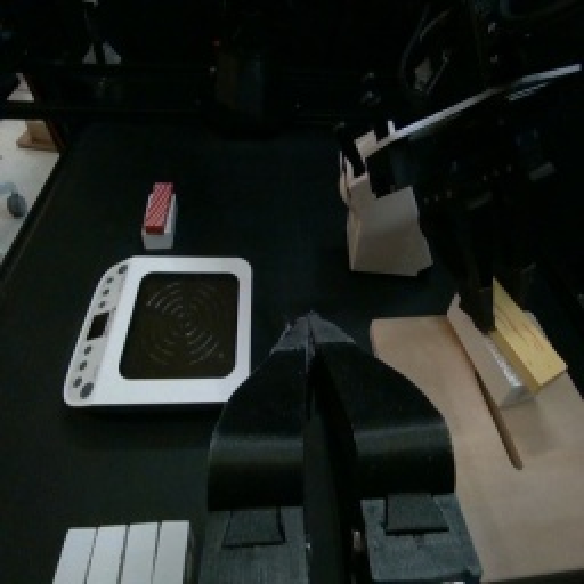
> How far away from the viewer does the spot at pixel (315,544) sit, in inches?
10.4
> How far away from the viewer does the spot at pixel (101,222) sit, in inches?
18.2
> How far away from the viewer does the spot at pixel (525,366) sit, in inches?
11.0
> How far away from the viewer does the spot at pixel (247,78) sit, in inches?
23.0
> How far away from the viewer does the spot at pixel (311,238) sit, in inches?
18.5
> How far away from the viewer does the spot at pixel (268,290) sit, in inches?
16.2
